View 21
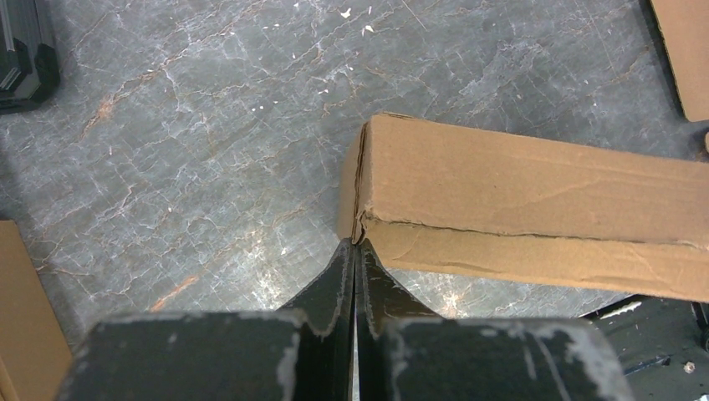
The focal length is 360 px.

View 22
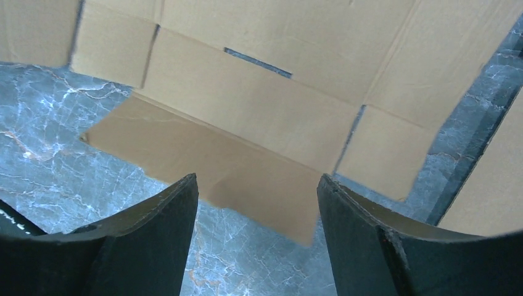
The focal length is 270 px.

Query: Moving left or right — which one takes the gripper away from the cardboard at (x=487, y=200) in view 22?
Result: left
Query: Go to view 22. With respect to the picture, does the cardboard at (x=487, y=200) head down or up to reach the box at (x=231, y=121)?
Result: up
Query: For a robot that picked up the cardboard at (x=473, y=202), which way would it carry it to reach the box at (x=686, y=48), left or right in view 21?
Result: right
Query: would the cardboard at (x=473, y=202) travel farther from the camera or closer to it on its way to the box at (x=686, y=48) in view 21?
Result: farther
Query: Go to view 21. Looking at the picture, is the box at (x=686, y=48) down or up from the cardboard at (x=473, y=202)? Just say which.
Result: up
